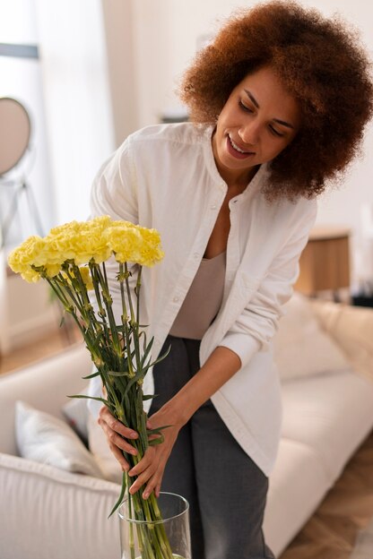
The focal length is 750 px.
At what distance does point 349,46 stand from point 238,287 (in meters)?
0.52

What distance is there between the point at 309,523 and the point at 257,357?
128cm

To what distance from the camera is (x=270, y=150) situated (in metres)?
1.46

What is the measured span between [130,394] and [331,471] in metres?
1.73

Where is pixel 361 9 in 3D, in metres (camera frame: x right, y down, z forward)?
(1.38, -2.13, 5.87)

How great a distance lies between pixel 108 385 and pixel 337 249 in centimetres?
334

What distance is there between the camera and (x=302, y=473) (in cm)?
247

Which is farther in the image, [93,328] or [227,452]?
[227,452]

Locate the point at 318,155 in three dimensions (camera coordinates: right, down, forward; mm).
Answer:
(268, -251, 1510)

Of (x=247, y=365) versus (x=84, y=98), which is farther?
(x=84, y=98)

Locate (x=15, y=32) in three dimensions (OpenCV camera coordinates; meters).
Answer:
(-1.27, -1.84, 5.55)

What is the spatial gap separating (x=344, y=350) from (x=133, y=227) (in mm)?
2494

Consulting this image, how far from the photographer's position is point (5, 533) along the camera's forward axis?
69.5 inches

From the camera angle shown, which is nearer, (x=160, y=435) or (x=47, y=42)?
(x=160, y=435)

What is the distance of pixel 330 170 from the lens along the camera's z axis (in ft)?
5.04

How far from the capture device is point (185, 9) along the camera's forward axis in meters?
6.51

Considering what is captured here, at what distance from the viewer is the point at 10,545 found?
5.79 ft

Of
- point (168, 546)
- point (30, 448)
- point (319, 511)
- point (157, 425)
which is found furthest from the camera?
point (319, 511)

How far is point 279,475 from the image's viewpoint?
7.86 ft

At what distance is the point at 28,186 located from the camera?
5583 mm

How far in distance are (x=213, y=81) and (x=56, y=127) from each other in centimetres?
446

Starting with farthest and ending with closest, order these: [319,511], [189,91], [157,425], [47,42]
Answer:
[47,42], [319,511], [189,91], [157,425]

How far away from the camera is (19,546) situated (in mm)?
1752
